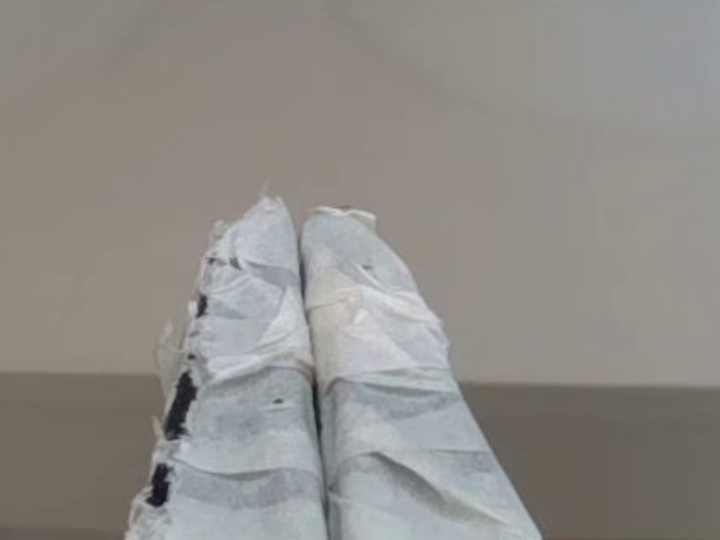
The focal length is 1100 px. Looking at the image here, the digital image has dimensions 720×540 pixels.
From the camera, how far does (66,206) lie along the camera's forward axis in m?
0.38

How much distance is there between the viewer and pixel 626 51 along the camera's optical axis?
501mm

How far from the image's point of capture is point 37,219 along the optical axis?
371mm

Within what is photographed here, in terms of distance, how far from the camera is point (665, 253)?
40.2 cm

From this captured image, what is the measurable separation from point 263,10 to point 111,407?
8.94 inches

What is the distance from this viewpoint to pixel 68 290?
347 mm

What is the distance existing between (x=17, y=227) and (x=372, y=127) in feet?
0.48

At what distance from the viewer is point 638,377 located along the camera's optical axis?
0.35 m

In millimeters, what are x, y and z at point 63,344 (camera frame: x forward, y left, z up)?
(329, 92, -23)

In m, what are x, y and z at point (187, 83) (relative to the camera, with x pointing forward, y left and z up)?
(0.443, 0.071, 0.076)

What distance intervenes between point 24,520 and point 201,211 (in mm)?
128

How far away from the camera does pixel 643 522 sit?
413 millimetres

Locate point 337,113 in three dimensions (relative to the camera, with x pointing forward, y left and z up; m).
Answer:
(0.439, 0.011, 0.062)

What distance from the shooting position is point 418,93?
45.8cm

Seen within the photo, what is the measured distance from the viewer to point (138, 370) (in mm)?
325
